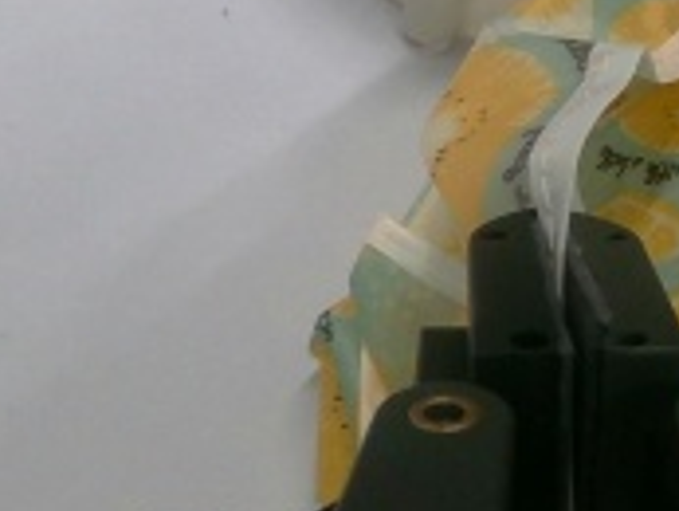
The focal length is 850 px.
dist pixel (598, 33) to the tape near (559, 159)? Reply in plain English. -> The Euclidean distance from pixel (598, 33) to the tape near (559, 159) measures 52 millimetres.
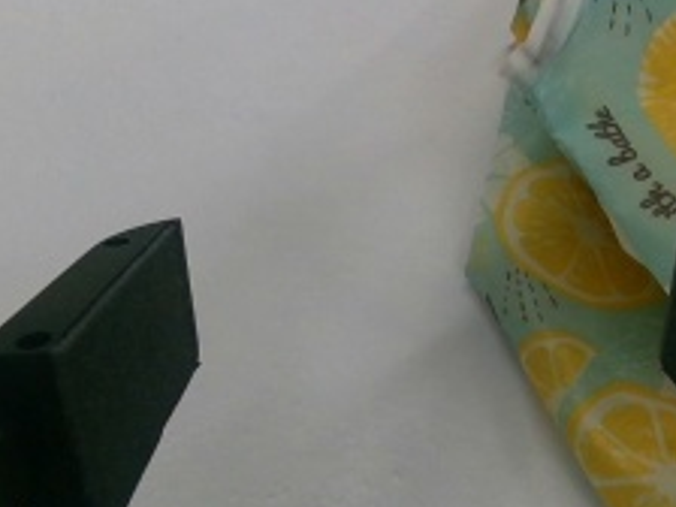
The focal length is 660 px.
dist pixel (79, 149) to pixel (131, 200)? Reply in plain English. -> The Euclidean distance from pixel (79, 149) to pixel (131, 200) measures 30 millimetres.
